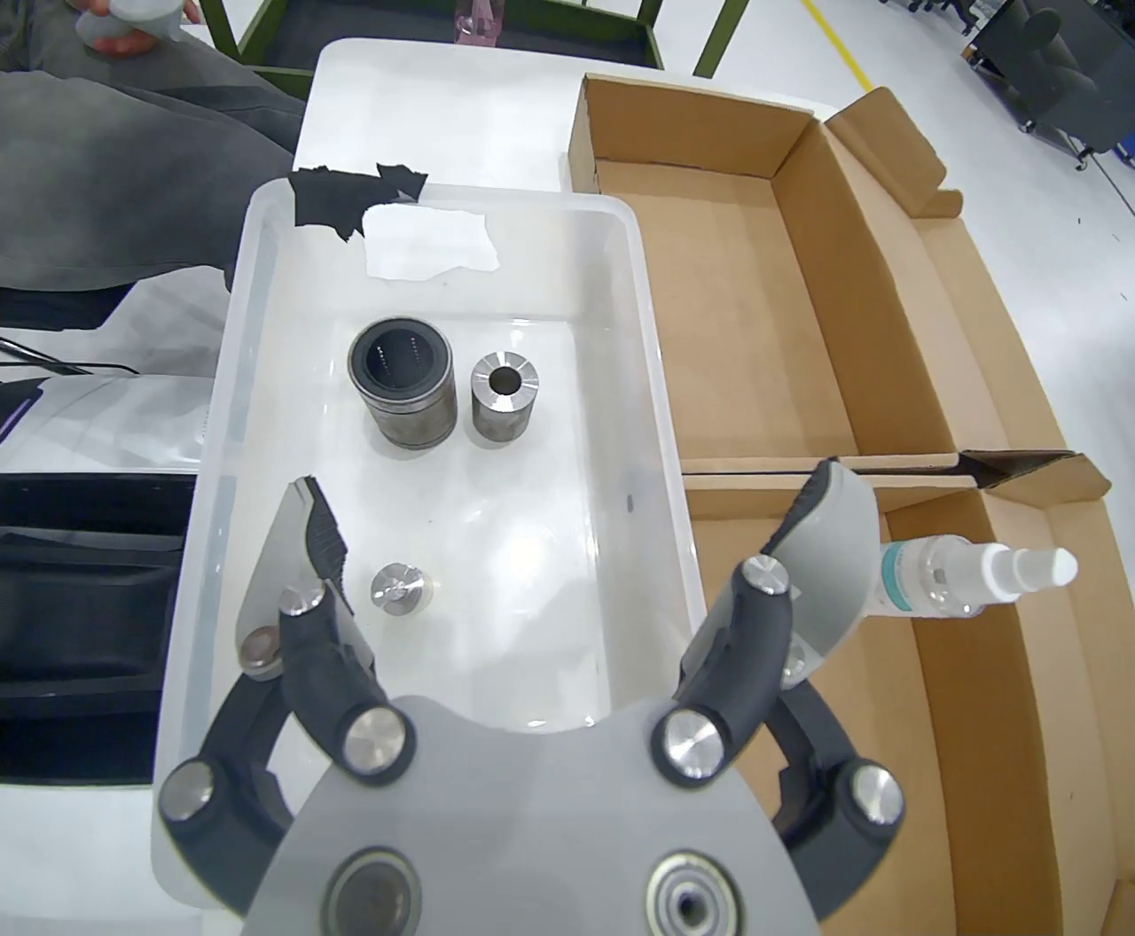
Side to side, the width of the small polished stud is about 3.3 cm.
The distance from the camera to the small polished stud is 22.8 cm.
